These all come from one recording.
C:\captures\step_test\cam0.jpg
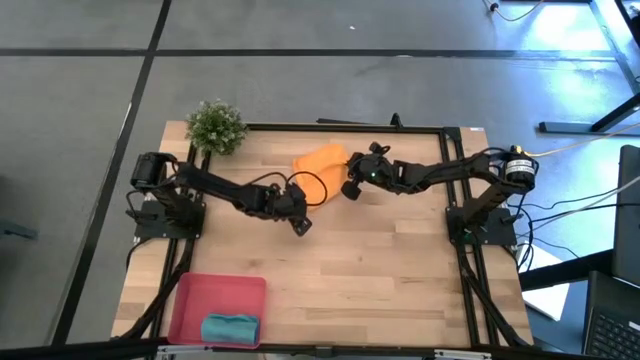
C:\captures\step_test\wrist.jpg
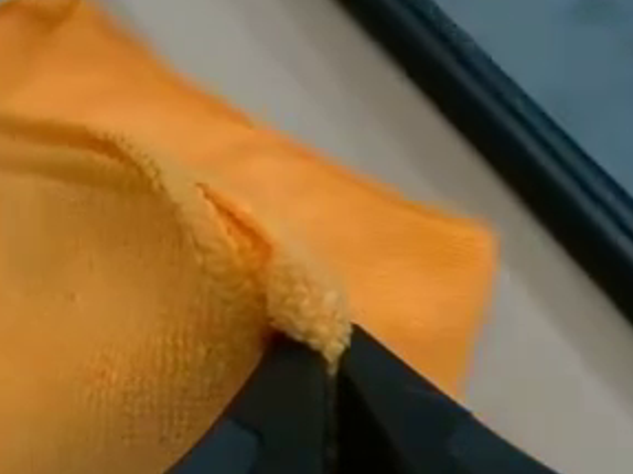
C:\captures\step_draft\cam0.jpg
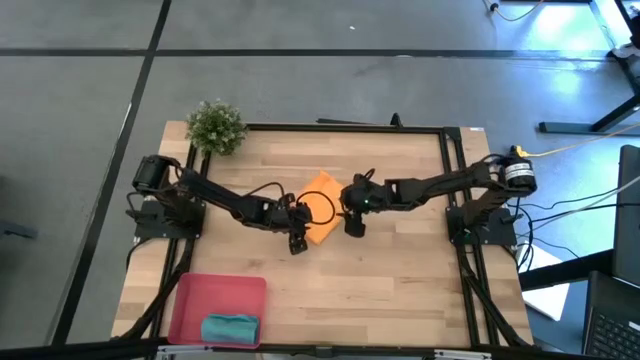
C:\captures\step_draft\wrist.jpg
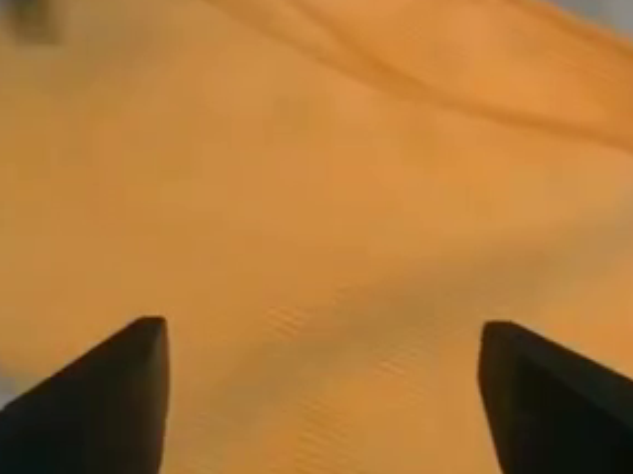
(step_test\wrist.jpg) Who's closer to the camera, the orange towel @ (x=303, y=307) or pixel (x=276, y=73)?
The orange towel @ (x=303, y=307).
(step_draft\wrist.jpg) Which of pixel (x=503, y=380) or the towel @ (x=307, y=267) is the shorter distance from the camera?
Pixel (x=503, y=380).
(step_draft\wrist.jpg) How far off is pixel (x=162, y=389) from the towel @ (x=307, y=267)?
11.0 cm.
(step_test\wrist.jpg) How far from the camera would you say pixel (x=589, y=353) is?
26.8 cm.
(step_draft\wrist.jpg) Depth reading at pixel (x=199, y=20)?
22.2 cm.
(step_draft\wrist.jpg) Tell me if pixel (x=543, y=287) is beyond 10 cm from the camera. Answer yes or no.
Yes.
